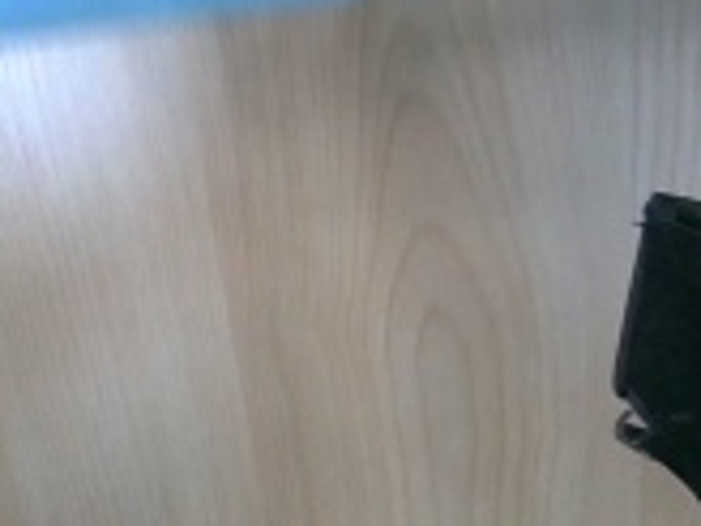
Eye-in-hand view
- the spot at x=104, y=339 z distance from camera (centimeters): 21.3
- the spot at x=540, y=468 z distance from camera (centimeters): 23.9
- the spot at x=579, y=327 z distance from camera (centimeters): 22.4
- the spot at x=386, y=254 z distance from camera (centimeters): 21.2
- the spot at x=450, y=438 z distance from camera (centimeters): 23.3
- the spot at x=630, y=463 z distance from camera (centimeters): 24.1
